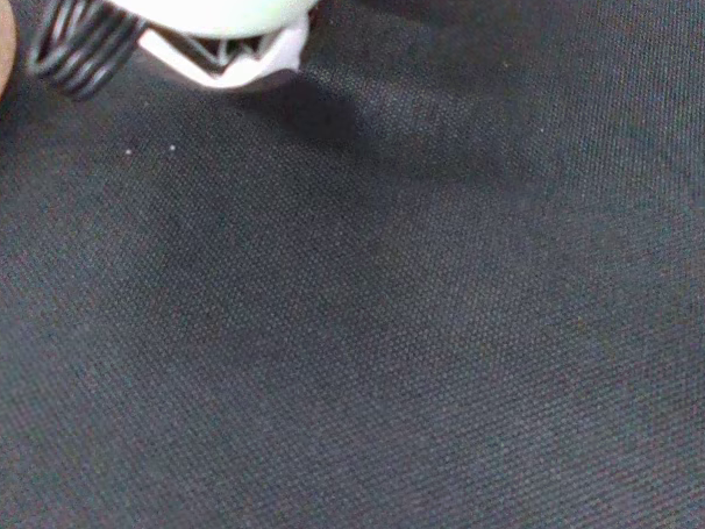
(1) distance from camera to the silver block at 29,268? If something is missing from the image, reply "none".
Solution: none
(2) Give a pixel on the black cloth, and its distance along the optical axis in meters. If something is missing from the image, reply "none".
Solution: 389,338, 0.102 m
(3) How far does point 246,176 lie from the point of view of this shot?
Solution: approx. 0.116 m
